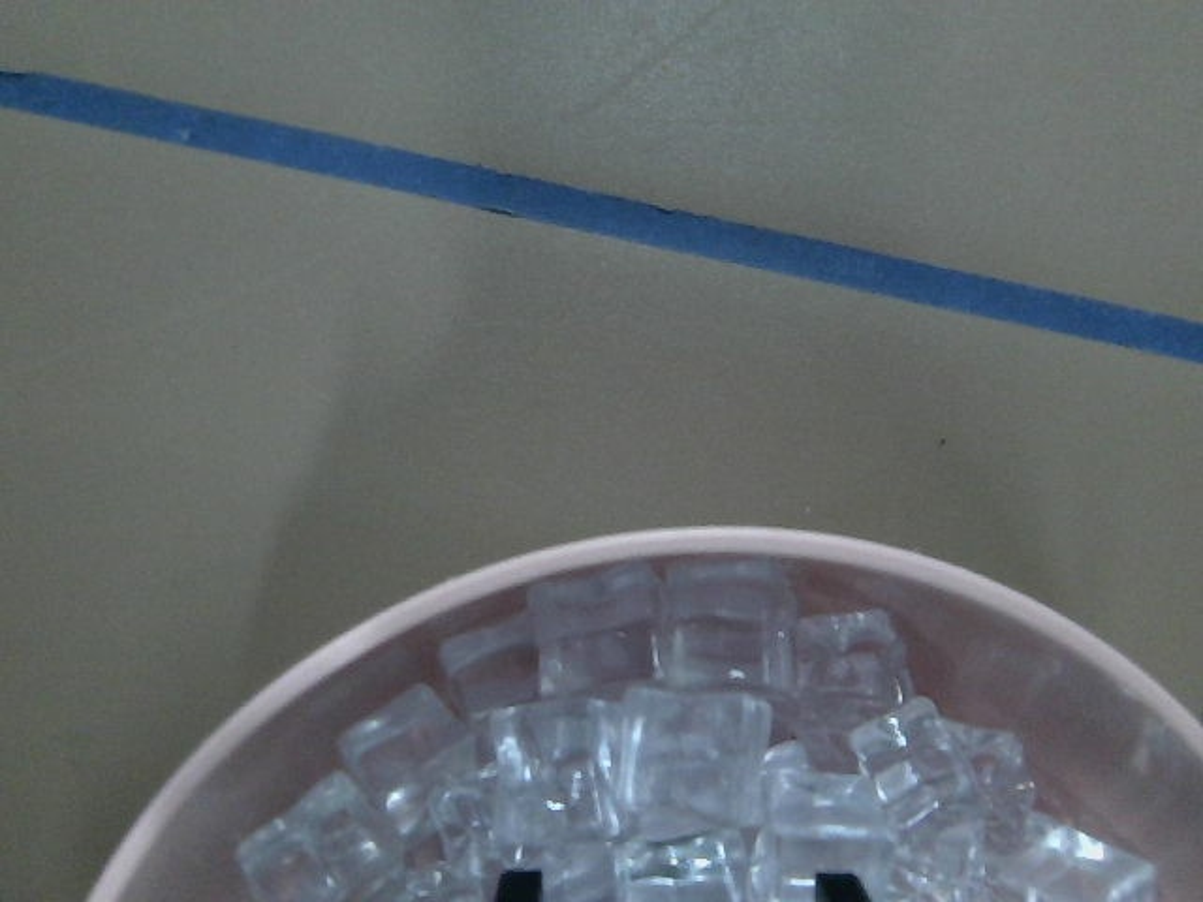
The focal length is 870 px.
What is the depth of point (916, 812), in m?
0.167
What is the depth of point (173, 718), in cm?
22.0
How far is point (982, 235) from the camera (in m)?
0.221
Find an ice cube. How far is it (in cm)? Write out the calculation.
Location: (696, 746)
Edge pixels: (689, 834), (697, 693)
Apparent size = √((697 − 689)² + (834 − 693)²) = 141 px
Actual size ≈ 2.6 cm
Depth = focal length × actual size / apparent size = 870 × 2.6 / 141 = 16.0 cm
